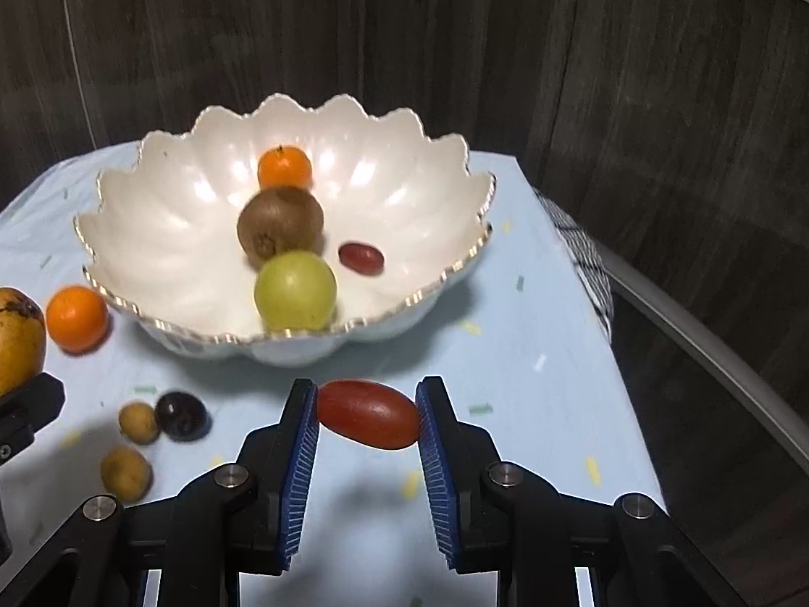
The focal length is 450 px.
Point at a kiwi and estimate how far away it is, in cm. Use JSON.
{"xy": [280, 221], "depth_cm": 27.3}
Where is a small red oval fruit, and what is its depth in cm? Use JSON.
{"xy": [361, 410], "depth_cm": 11.0}
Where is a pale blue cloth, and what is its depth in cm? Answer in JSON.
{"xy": [513, 342], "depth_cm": 26.1}
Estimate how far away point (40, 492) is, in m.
0.173
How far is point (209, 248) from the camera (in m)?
0.323
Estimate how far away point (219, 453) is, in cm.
20.7
